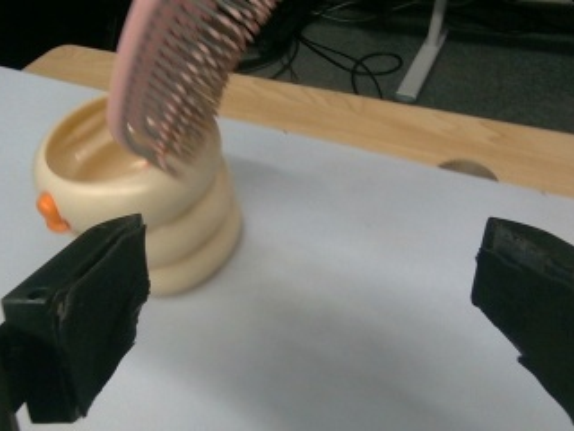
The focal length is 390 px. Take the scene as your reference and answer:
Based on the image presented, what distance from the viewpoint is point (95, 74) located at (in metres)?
0.466

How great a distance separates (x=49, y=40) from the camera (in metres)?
1.112

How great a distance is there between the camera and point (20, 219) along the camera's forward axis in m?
0.300

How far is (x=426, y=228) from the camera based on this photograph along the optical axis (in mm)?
268

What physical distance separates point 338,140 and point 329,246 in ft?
0.427

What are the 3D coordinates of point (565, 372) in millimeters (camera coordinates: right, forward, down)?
(49, 71, 28)

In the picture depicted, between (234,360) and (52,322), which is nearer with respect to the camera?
(52,322)

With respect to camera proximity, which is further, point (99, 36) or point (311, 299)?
point (99, 36)

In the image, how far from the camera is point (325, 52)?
1616 mm

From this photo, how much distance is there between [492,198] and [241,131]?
0.681 ft

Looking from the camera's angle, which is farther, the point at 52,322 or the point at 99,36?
the point at 99,36

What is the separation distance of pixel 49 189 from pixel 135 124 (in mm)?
64

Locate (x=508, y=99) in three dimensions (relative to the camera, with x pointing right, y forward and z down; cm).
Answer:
(75.1, 134.9, -39.3)

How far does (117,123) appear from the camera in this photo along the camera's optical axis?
15.3 cm

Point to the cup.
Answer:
(140, 207)

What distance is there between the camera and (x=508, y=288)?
0.083 meters

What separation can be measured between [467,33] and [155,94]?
1.828 meters

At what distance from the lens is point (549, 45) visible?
153.1 centimetres
